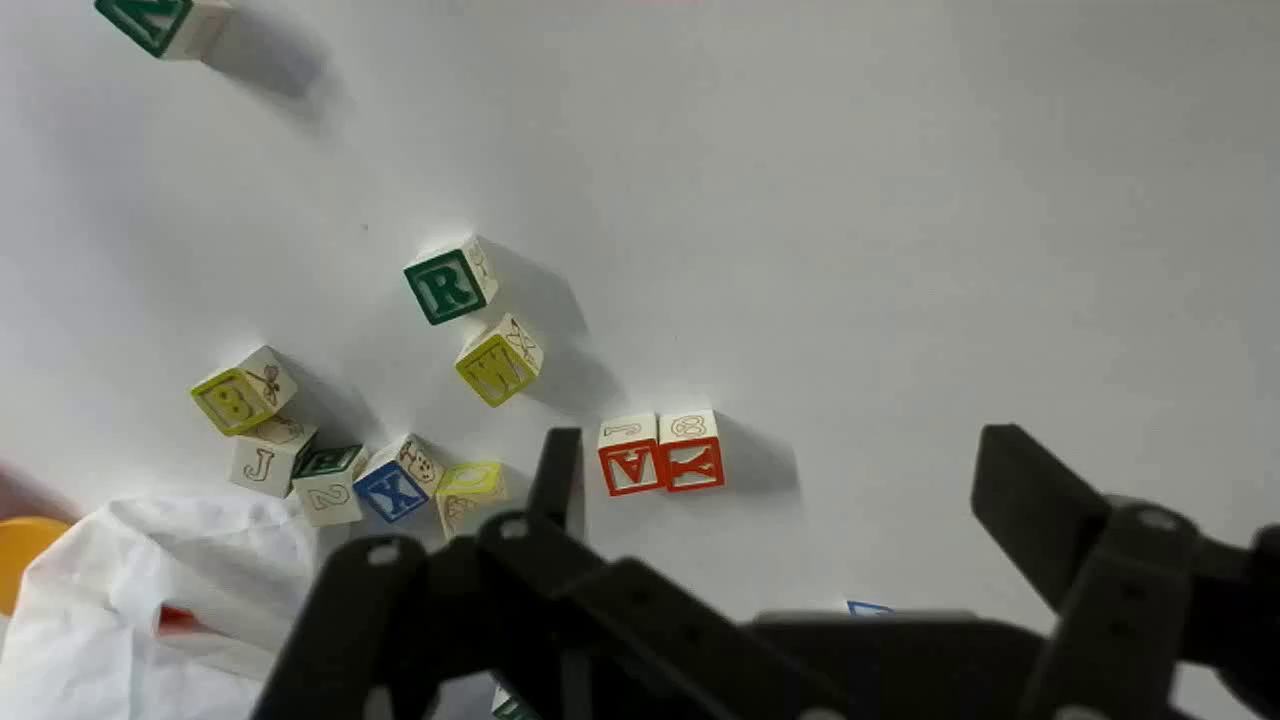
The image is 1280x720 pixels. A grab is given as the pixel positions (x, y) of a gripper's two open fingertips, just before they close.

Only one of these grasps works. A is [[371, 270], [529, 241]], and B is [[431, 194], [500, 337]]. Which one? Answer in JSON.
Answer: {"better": "A", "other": "blocked"}

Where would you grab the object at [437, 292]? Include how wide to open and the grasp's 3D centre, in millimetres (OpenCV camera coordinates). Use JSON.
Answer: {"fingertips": [[409, 291], [505, 254]], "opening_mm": 53, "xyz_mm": [-93, -45, 361]}

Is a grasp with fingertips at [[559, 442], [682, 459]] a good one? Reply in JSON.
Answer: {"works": false, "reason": "finger_hits_object"}

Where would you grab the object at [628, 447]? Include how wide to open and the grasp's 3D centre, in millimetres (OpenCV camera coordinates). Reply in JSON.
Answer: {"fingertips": [[657, 387], [661, 503]], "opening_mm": 74, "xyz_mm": [8, 46, 404]}

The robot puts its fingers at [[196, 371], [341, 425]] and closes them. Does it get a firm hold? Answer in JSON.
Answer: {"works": true}

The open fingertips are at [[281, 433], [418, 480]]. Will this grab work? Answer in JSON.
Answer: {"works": false, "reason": "too_narrow"}

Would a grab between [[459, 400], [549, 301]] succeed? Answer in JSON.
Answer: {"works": true}

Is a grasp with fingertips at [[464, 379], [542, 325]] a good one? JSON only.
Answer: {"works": true}

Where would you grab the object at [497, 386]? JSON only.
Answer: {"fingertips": [[452, 387], [556, 318]]}

